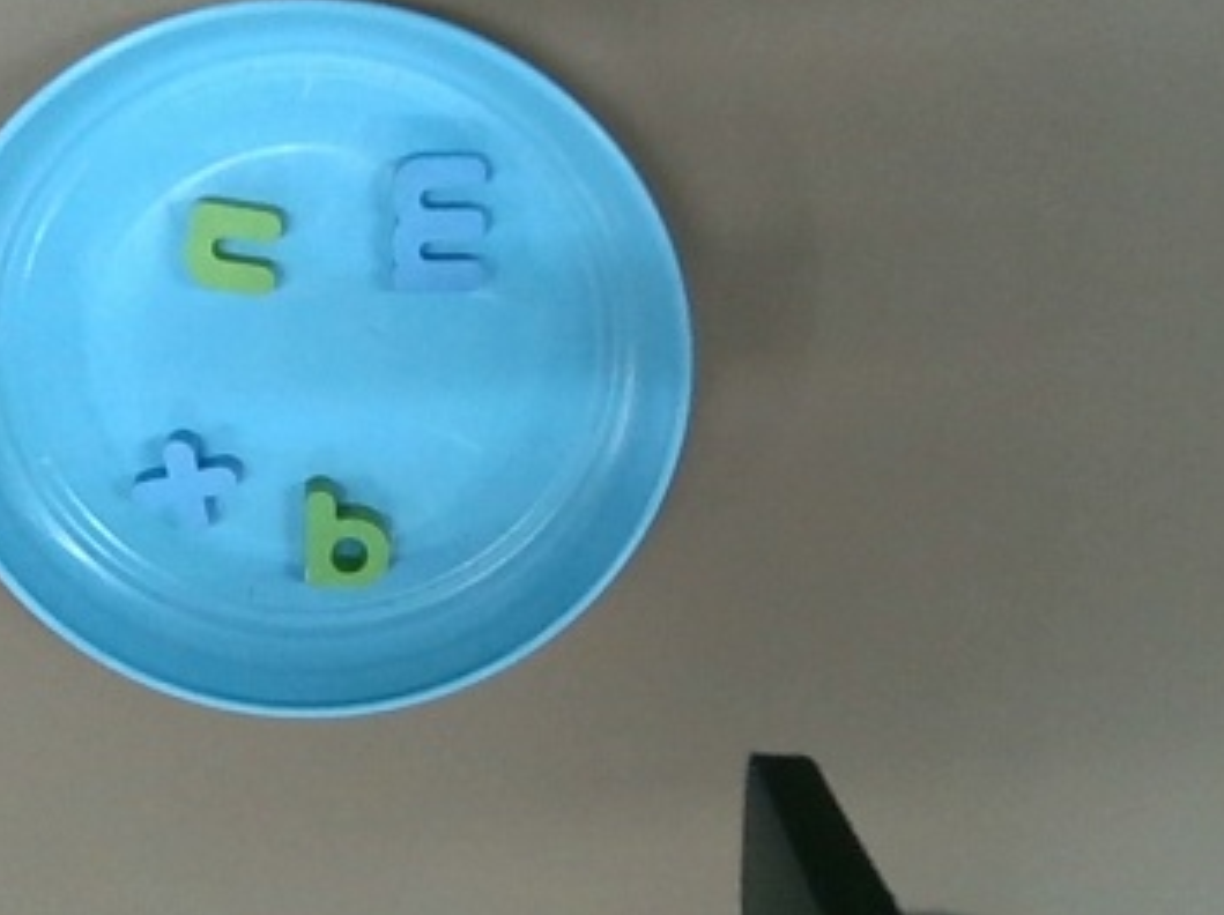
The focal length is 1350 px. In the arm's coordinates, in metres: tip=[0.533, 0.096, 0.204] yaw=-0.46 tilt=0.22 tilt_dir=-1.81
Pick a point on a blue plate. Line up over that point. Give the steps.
Blue plate: pixel (303, 341)
Going straight down, the gripper lands at: (357, 324)
Offset right in the image ≈ -0.015 m
Offset up in the image ≈ -0.004 m
Image right, in the arm's axes = (cos(yaw), sin(yaw)) = (cos(-0.46), sin(-0.46)) = (0.896, -0.444)
Image up, in the arm's axes = (-sin(yaw), cos(yaw)) = (0.444, 0.896)
Move = offset right × image right + offset up × image up = -0.015 × (0.896, -0.444) + (-0.004) × (0.444, 0.896) = (-0.015, 0.003) m
Target = tip + move = (0.533, 0.096) + (-0.015, 0.003) = (0.518, 0.099) m
Distance to move = √((-0.015)² + 0.003²) = 0.015 m
Lined up before moving (within 0.02 m)? 0.015 < 0.02, so yes
